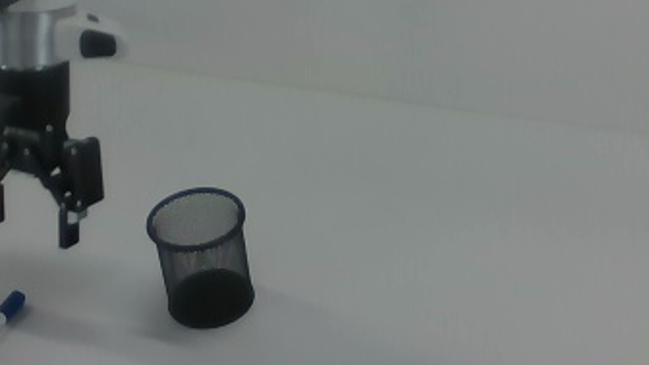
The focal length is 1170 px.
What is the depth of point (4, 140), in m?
1.04
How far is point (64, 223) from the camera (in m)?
1.04
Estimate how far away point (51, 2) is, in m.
0.97
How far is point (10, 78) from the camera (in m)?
0.99
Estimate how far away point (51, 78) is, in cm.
100.0
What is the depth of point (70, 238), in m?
1.04
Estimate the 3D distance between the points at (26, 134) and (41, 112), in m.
0.04
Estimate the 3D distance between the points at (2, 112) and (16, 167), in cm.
6.6
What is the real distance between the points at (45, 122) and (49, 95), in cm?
2.4
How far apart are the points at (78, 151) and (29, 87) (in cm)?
6.8
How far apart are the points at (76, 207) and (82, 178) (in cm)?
3.4
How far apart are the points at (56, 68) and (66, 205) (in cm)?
12.0
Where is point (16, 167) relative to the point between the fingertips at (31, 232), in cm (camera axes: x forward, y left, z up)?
-2.8, 0.9, 6.1
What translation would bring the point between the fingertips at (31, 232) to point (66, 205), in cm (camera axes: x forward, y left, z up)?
-5.0, -3.9, 2.8
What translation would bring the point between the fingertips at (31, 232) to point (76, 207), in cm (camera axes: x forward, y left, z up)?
-4.8, -4.7, 2.6
